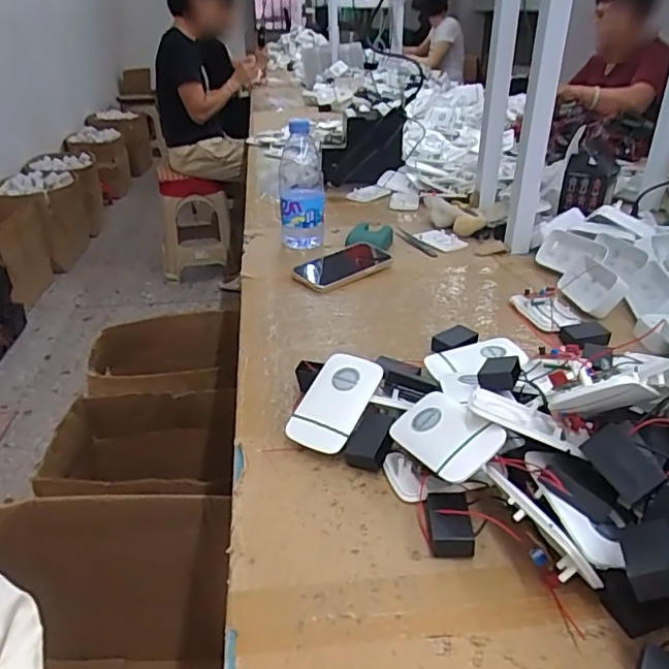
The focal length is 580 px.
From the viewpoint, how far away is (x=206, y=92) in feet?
7.524

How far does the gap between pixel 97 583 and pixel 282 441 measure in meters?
0.768

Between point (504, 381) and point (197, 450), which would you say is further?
point (197, 450)

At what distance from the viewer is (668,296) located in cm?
69.4

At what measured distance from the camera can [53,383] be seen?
6.265ft

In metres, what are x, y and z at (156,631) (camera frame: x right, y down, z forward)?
(-0.337, 0.561, 1.091)

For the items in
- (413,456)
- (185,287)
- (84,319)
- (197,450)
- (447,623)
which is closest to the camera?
(447,623)

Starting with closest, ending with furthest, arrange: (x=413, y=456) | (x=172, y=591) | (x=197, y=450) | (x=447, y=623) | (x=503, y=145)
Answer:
(x=447, y=623), (x=413, y=456), (x=172, y=591), (x=197, y=450), (x=503, y=145)

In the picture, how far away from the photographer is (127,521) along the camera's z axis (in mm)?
994

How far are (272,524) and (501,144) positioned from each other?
4.698ft

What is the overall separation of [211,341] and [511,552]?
1186mm

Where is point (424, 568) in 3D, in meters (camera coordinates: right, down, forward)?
(0.062, 0.161, 0.398)

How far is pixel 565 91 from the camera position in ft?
6.907

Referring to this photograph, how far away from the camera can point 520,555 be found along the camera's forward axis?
0.402 m

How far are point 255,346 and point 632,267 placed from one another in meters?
0.543

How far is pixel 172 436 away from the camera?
129.8 cm

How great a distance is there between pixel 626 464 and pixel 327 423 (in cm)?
23.2

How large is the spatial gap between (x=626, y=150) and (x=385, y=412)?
1.349 metres

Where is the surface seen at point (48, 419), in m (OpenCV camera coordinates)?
(-0.852, 0.253, 1.715)

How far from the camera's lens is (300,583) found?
0.385 metres

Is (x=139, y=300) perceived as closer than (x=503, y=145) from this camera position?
No

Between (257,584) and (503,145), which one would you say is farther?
(503,145)

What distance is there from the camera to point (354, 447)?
0.480 meters
